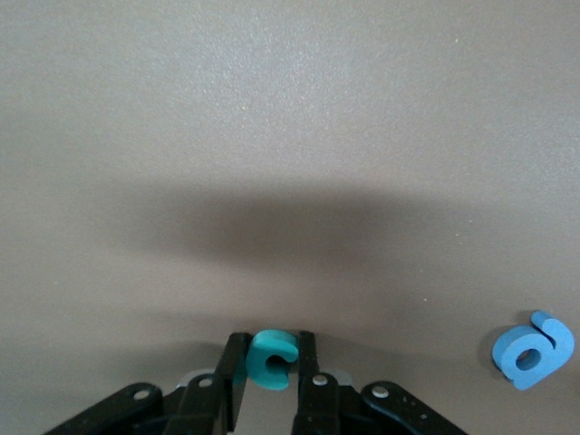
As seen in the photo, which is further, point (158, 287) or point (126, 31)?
point (158, 287)

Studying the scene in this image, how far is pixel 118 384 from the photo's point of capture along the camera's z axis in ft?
0.530

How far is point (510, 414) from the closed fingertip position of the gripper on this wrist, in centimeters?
11.9

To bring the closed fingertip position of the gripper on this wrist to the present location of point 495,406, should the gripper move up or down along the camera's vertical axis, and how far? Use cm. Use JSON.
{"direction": "down", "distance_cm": 2.6}

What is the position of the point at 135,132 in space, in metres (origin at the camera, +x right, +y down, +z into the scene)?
(-0.063, -0.035, 0.140)

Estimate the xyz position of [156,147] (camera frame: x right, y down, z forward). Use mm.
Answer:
(-55, -30, 141)

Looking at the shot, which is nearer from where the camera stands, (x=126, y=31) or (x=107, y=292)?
(x=126, y=31)

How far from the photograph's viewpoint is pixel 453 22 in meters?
0.133

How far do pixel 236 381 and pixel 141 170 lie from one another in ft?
0.303

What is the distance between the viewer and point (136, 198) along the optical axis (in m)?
0.145

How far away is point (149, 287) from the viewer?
0.500 ft

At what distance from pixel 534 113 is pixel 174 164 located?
146 mm

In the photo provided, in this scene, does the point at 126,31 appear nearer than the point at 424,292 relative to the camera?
Yes

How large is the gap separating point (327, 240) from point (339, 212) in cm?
1.3

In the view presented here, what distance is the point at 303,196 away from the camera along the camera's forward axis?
0.145 m

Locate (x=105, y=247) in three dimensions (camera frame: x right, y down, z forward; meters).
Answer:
(-0.080, 0.011, 0.149)

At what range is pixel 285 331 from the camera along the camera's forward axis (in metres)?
0.157

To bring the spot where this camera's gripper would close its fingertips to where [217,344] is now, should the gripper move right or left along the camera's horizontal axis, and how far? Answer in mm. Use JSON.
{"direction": "left", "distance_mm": 24}

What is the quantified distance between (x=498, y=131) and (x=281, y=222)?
0.096 m

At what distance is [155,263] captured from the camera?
0.150 m

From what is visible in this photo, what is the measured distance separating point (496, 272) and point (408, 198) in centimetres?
5.2

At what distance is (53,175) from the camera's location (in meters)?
0.142

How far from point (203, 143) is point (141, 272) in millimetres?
62

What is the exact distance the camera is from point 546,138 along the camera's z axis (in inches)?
5.58

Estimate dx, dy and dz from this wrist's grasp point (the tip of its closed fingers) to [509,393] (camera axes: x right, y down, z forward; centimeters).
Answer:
(11.3, 2.0, 0.1)
